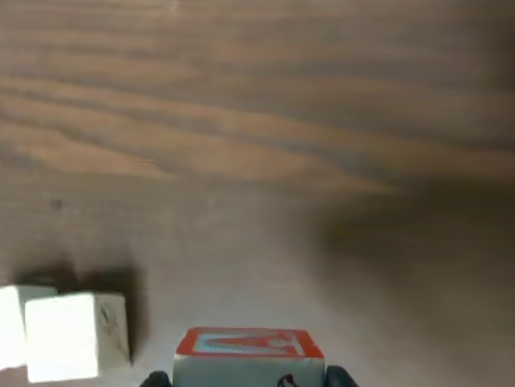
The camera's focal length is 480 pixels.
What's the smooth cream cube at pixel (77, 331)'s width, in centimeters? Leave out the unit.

3.9

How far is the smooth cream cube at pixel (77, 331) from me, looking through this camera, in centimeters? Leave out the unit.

18.5

